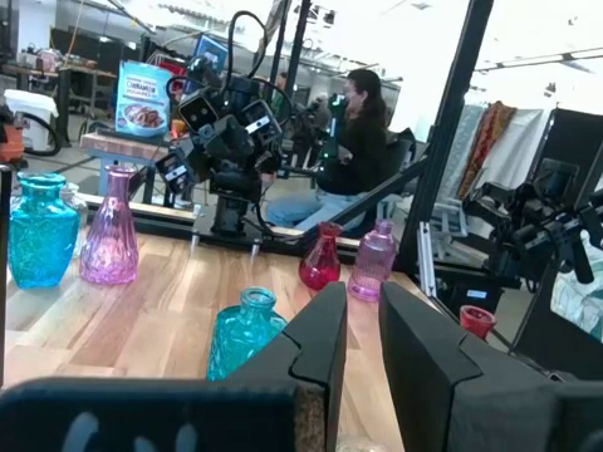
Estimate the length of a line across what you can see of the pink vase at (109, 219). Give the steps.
True size ~ 14.6 cm
Endpoints: (109, 166), (109, 283)
Apparent size = 283 - 166 = 117 px
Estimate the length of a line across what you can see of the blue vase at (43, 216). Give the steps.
True size ~ 13.0 cm
Endpoints: (40, 286), (46, 173)
Apparent size = sqrt((46 - 40)**2 + (286 - 173)**2) = 113 px
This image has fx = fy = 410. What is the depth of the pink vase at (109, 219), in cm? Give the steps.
Distance = focal length * true size / apparent size = 410 * 14.6 / 117 = 51.2 cm
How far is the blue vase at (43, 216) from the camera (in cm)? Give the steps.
Distance = focal length * true size / apparent size = 410 * 13.0 / 113 = 47.2 cm
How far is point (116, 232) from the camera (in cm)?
51.3
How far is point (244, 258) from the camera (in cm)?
71.4
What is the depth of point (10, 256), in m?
0.444
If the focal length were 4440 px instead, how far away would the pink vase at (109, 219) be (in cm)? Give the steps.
Distance = focal length * true size / apparent size = 4440 * 14.6 / 117 = 554.1 cm
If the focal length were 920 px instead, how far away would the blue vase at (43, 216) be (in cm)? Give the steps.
Distance = focal length * true size / apparent size = 920 * 13.0 / 113 = 105.8 cm
